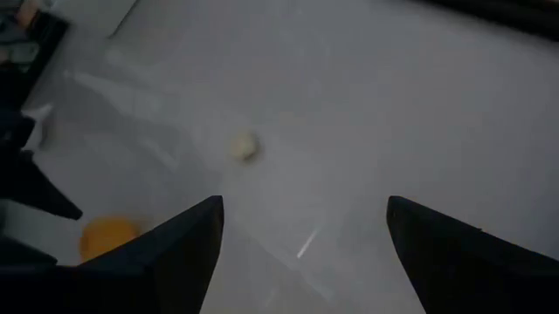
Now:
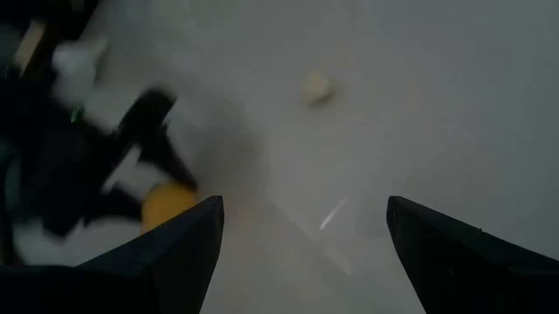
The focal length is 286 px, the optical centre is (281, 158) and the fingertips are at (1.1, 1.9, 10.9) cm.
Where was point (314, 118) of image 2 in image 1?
[243, 173]
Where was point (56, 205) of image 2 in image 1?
out of view
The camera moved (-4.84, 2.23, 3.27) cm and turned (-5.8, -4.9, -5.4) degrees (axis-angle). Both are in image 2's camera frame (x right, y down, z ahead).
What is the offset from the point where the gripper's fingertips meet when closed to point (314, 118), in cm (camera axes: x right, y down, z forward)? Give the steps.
In image 1: (243, 173)
Lens distortion: small
Without the rotation = (243, 173) rotated by (5.8, 4.9, 5.4) degrees = (268, 142)
Shift in x = 268 - 314 = -46 px
Pixels from centre = 268 - 281 = -13 px
Depth = (focal length * move right - pixels from centre * move ahead) / shift = (286 * (-4.84) - (-13) * 3.27) / (-46) = (-1384.24 - (-42.51)) / (-46) = -1341.73 / (-46) = 29.2 cm
Right of the camera = (x - centre x) * depth / focal length = (314 - 281) * 29.2 / 286 = 3.4 cm
Down from the camera = (y - centre y) * depth / focal length = (118 - 158) * 29.2 / 286 = -4.1 cm
From the fingertips = (right, down, depth) - fingertips = (3.4, -4.1, 29.2) - (1.1, 1.9, 10.9) = (2.3, -6.0, 18.3) cm
Would the fingertips close on that exact spot? no
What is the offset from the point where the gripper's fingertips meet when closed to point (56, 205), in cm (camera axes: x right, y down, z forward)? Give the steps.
In image 1: out of view, so can't triangulate
Depth ~ 22.2 cm
Right of the camera ~ -17.8 cm
Down from the camera ~ 3.7 cm
From the fingertips = (right, down, depth) - fingertips = (-17.8, 3.7, 22.2) - (1.1, 1.9, 10.9) = (-18.9, 1.8, 11.3) cm
Would the fingertips close on that exact spot? no
